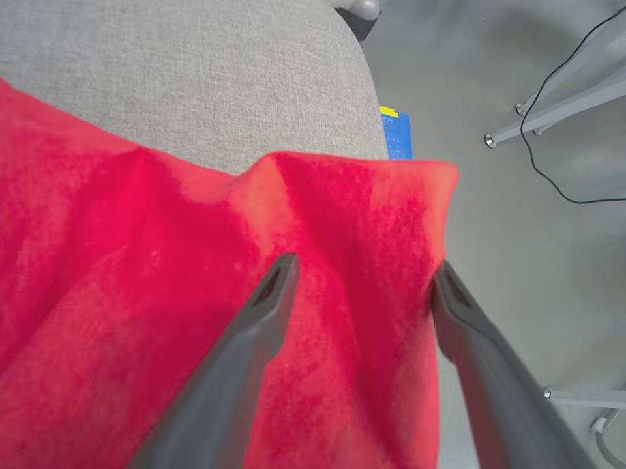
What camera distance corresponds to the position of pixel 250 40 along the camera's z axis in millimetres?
229

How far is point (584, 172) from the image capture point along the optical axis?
3.446 ft

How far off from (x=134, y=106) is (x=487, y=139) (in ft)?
3.446

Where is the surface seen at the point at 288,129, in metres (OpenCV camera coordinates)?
(-0.017, -0.071, 0.220)

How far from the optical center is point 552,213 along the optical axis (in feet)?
3.253

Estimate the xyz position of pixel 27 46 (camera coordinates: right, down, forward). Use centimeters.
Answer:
(-14.4, -9.5, 16.8)

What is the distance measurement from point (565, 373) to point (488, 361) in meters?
1.081

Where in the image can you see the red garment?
(128, 281)

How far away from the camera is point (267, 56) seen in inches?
9.08

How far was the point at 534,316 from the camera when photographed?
84.2cm

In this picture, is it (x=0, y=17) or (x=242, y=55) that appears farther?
(x=242, y=55)

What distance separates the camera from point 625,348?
0.921 meters

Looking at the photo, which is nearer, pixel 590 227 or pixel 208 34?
pixel 208 34

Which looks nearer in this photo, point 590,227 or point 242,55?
point 242,55

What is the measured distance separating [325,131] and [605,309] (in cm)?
121.5

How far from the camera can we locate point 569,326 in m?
0.872

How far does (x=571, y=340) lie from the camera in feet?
2.832

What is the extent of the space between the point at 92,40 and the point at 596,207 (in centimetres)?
141.7
